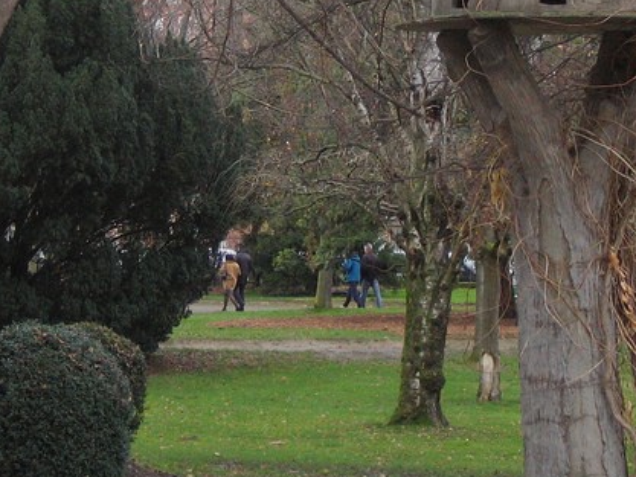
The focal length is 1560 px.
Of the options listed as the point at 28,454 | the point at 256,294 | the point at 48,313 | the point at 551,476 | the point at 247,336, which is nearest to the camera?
the point at 551,476

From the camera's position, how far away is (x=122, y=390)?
1185 centimetres

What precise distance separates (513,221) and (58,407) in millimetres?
5369

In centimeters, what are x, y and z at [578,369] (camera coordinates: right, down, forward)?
(113, 57, 675)

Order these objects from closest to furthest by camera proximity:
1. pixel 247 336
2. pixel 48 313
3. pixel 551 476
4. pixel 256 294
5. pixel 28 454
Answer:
pixel 551 476 < pixel 28 454 < pixel 48 313 < pixel 247 336 < pixel 256 294

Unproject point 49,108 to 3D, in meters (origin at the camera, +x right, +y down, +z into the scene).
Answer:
(-3.98, -1.92, 22.99)

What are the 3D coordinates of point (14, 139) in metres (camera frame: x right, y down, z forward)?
(-4.47, -1.46, 22.83)

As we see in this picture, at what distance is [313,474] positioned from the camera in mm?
14937

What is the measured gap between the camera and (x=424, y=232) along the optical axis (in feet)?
61.0

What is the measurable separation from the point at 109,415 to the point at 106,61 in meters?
13.3

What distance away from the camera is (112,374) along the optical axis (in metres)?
11.8

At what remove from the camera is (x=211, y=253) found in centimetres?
2658

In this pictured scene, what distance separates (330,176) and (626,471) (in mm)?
14243

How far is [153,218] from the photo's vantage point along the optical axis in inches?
1001

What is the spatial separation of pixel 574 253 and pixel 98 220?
18.6 meters

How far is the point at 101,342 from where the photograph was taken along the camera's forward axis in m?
13.1

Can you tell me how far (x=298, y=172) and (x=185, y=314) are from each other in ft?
20.7

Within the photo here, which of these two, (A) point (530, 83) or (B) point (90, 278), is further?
(B) point (90, 278)

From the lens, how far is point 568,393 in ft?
22.2

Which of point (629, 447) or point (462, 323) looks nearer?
point (629, 447)

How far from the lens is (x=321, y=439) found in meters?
18.0

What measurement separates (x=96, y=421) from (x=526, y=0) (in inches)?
234

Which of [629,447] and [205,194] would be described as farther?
[205,194]
